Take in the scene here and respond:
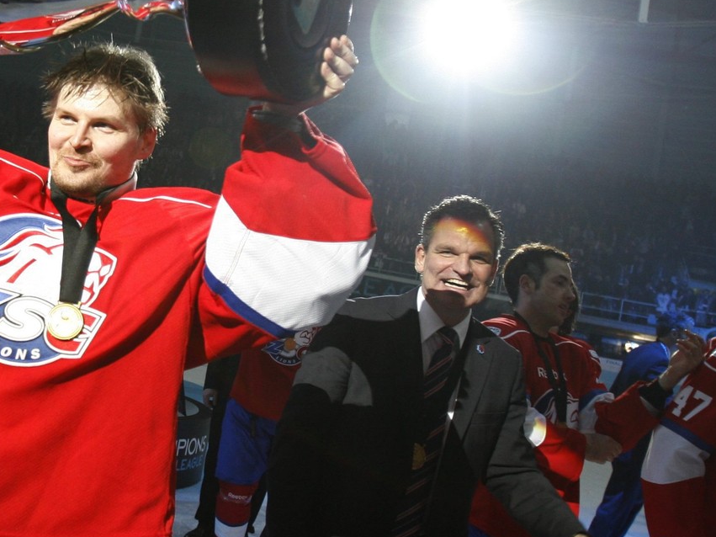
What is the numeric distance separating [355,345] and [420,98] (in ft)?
53.7

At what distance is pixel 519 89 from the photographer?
57.1ft

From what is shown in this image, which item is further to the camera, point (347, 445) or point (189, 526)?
point (189, 526)

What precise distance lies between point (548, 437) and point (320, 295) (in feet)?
5.93

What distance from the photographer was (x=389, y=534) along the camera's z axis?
80.1 inches

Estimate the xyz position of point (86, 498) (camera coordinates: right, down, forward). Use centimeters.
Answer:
(-43, 36, 128)

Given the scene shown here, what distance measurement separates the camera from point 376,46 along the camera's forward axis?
15603mm

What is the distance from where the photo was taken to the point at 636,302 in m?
14.2

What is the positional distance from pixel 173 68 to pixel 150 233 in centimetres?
1733

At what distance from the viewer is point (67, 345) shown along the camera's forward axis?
1.30m

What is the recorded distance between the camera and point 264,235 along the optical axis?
1285mm

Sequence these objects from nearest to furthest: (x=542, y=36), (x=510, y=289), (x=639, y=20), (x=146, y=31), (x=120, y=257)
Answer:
1. (x=120, y=257)
2. (x=510, y=289)
3. (x=639, y=20)
4. (x=542, y=36)
5. (x=146, y=31)

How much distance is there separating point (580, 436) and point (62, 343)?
2.14 m

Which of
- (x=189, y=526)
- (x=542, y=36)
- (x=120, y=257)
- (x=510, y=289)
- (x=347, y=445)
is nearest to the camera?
(x=120, y=257)

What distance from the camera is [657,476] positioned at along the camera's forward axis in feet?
8.33

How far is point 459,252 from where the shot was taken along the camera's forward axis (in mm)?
2392

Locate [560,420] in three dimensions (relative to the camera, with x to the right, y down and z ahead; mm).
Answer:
(753, 567, 3157)

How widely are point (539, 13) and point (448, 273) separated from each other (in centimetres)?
1000

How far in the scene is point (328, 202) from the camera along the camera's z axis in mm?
1299

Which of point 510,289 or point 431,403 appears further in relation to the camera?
point 510,289

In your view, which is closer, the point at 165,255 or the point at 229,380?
the point at 165,255

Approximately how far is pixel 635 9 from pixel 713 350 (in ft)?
44.9

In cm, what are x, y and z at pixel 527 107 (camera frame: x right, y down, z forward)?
(362, -346, 1786)
